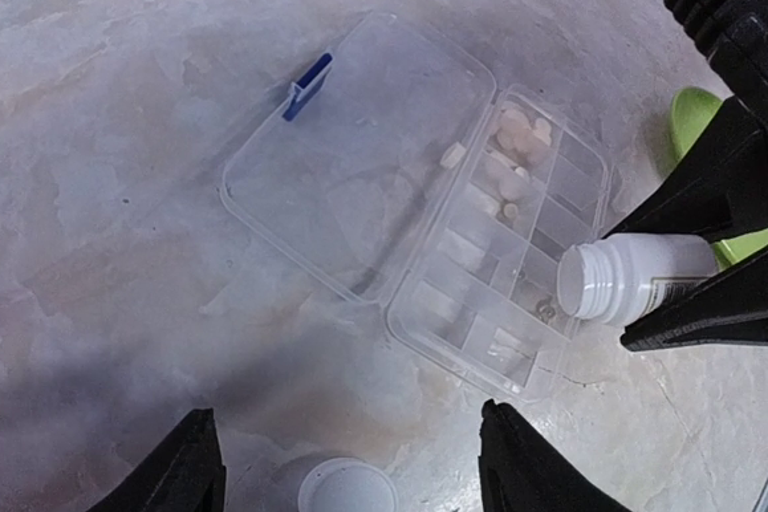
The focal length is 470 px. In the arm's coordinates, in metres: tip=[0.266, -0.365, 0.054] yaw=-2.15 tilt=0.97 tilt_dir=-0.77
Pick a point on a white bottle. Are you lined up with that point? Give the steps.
White bottle: at (616, 280)
Going straight down, the gripper lands at: (311, 429)
Error right in the picture: about 0.089 m
Error up in the picture: about 0.038 m
Picture right, in the arm's axes = (cos(yaw), sin(yaw)) = (cos(-2.15), sin(-2.15)) = (-0.547, -0.837)
Picture up, in the arm's axes = (-sin(yaw), cos(yaw)) = (0.837, -0.547)
Move = error right * picture right + error up * picture up = 0.089 * (-0.547, -0.837) + 0.038 * (0.837, -0.547) = (-0.017, -0.095) m
Goal = tip + move = (0.266, -0.365) + (-0.017, -0.095) = (0.249, -0.460) m
Distance to move = sqrt((-0.017)^2 + (-0.095)^2) = 0.097 m
Lined up (within 0.02 m)? 0.097 >= 0.02, so no
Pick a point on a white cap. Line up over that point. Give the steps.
White cap: at (346, 492)
Going straight down, the gripper lands at: (311, 429)
Error right in the picture: about 0.011 m
Error up in the picture: about -0.021 m
Picture right, in the arm's axes = (cos(yaw), sin(yaw)) = (cos(-2.15), sin(-2.15)) = (-0.547, -0.837)
Picture up, in the arm's axes = (-sin(yaw), cos(yaw)) = (0.837, -0.547)
Move = error right * picture right + error up * picture up = 0.011 * (-0.547, -0.837) + (-0.021) * (0.837, -0.547) = (-0.024, 0.002) m
Goal = tip + move = (0.266, -0.365) + (-0.024, 0.002) = (0.242, -0.363) m
Distance to move = sqrt((-0.024)^2 + 0.002^2) = 0.024 m
Already lined up (within 0.02 m)? 0.024 >= 0.02, so no
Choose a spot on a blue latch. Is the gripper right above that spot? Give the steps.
Blue latch: at (308, 86)
Going straight down, the gripper lands at: (311, 429)
Error right in the picture: about -0.004 m
Error up in the picture: about 0.125 m
Picture right, in the arm's axes = (cos(yaw), sin(yaw)) = (cos(-2.15), sin(-2.15)) = (-0.547, -0.837)
Picture up, in the arm's axes = (-sin(yaw), cos(yaw)) = (0.837, -0.547)
Move = error right * picture right + error up * picture up = -0.004 * (-0.547, -0.837) + 0.125 * (0.837, -0.547) = (0.107, -0.065) m
Goal = tip + move = (0.266, -0.365) + (0.107, -0.065) = (0.373, -0.430) m
Distance to move = sqrt(0.107^2 + (-0.065)^2) = 0.125 m
Lined up (within 0.02 m)? 0.125 >= 0.02, so no
